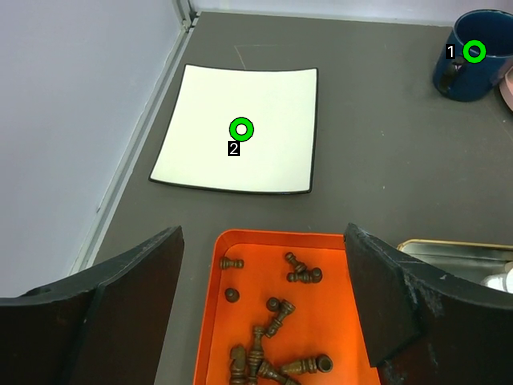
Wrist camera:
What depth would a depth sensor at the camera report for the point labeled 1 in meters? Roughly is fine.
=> 0.38
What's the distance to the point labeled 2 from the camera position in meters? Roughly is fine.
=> 0.45
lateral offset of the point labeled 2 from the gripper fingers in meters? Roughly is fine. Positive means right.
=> -0.03
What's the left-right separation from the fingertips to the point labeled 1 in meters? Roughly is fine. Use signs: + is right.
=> +0.26
